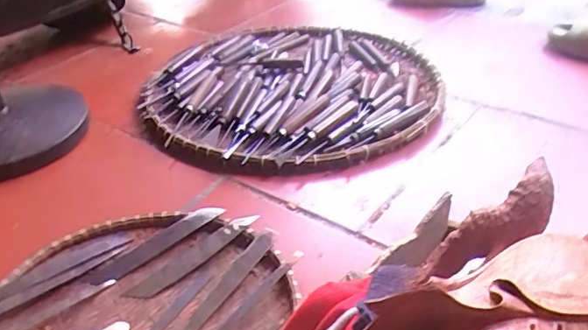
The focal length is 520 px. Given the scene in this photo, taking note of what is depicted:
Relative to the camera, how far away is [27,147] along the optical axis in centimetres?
79.5

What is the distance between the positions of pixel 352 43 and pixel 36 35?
28.01 inches

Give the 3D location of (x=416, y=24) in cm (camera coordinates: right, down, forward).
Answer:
(25.6, -29.4, 110.8)

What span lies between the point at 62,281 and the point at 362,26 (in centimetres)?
85.1

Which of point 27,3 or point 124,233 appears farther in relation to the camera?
point 27,3

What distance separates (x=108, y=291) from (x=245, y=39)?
0.63 meters

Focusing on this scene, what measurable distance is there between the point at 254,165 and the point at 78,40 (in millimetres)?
653

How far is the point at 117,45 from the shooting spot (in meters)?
1.12

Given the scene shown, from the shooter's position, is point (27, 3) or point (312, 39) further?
point (312, 39)

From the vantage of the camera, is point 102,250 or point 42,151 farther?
point 42,151

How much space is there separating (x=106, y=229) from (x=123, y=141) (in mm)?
235

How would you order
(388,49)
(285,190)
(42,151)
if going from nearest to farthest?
(285,190)
(42,151)
(388,49)

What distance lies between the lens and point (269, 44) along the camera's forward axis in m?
1.05

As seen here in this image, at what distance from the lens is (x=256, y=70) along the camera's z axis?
0.95 meters

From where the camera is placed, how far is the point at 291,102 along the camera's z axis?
84.7cm

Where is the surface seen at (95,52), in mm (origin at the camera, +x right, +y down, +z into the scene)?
(-425, -241, 1117)

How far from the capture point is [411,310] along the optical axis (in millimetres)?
223

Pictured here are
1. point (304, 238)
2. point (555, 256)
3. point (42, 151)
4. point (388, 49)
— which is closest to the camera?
point (555, 256)

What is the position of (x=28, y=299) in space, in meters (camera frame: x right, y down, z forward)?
(-0.289, 0.147, 0.562)

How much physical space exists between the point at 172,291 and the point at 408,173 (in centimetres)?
35.8

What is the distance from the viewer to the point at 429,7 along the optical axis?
3.709ft

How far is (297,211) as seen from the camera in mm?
690

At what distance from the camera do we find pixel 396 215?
679mm
